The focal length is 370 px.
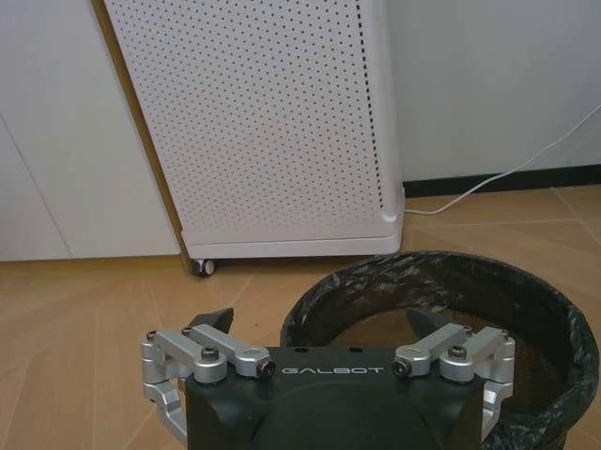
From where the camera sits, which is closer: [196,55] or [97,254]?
[196,55]

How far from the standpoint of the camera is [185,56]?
758 millimetres

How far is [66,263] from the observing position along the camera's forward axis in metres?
1.22

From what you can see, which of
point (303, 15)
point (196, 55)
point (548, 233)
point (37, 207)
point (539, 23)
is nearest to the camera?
point (303, 15)

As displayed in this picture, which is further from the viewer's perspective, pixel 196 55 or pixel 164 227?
pixel 164 227

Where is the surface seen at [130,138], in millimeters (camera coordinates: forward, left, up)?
(877, 405, 218)

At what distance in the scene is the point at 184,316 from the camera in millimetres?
848

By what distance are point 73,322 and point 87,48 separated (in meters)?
0.65

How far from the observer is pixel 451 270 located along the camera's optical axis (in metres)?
0.39

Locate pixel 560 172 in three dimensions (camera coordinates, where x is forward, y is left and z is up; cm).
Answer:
(108.4, -76.6, 16.8)

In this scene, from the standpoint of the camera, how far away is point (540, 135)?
1062 millimetres

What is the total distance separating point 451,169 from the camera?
3.868 ft

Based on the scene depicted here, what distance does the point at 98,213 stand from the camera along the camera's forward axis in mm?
1010

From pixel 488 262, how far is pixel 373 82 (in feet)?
1.48

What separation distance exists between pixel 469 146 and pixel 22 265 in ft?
5.22

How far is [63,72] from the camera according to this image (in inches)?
33.40

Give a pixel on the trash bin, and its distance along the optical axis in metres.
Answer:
(451, 277), 0.393 metres

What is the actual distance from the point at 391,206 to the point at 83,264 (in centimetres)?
104.6
